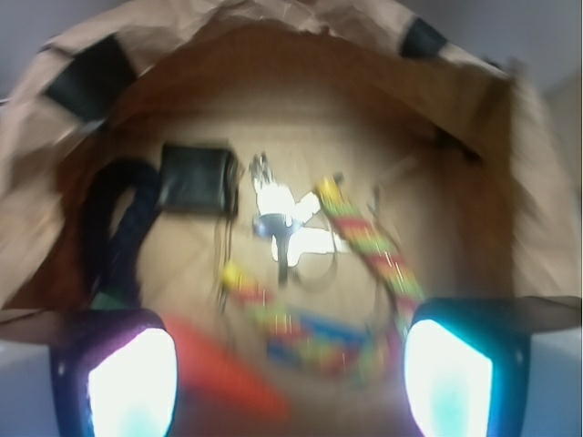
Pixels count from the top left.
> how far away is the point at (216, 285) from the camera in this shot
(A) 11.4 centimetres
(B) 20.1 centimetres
B
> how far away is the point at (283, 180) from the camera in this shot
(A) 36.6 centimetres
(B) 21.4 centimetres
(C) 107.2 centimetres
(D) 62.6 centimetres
B
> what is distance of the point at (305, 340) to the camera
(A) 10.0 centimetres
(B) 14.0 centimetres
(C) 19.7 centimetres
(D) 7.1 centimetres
C
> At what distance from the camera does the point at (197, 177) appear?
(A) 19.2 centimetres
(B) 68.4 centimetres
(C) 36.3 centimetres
A
